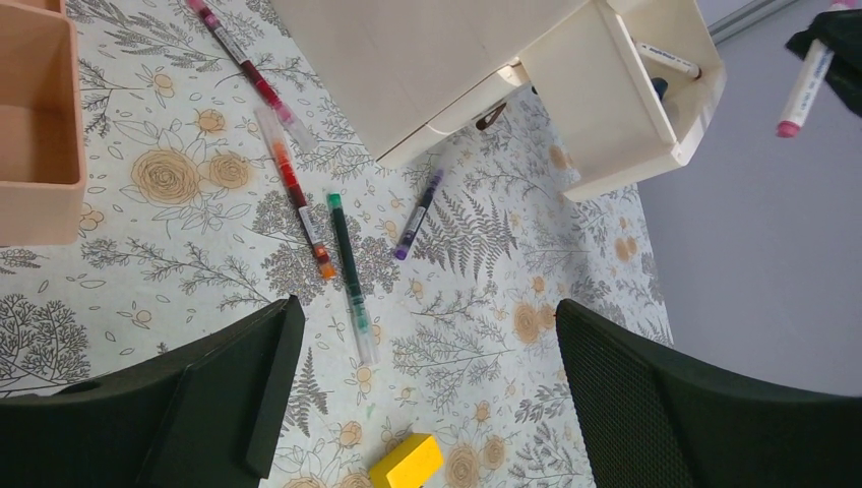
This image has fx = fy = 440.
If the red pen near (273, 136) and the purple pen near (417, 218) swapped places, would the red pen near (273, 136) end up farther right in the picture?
Yes
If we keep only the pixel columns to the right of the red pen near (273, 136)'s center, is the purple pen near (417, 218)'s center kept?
Yes
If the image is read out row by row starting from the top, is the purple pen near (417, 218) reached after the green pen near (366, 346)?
No
